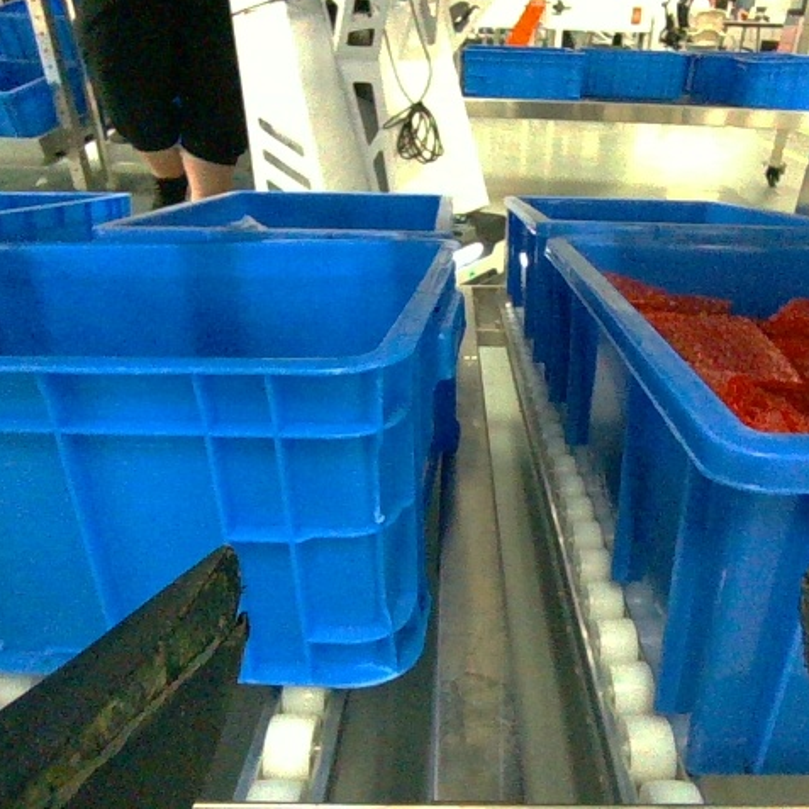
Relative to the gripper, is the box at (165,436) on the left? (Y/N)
Y

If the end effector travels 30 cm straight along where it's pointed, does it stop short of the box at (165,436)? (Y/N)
N

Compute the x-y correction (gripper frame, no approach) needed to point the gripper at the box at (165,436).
13.0 cm to the left, then 7.3 cm down

